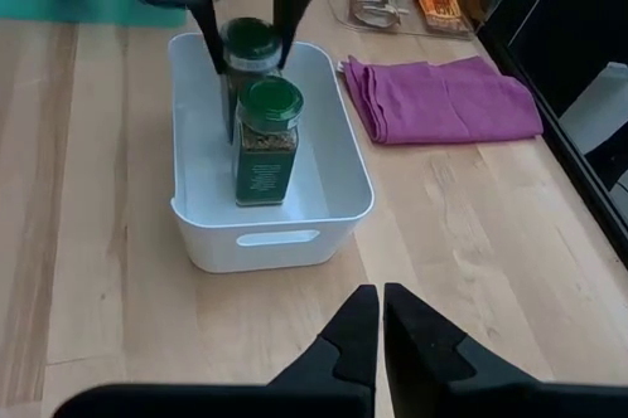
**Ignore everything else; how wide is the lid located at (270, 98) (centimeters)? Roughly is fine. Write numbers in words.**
four centimetres

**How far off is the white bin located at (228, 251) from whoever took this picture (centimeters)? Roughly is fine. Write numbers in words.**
twenty-nine centimetres

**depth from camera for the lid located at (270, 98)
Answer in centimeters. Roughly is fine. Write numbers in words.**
twenty-eight centimetres

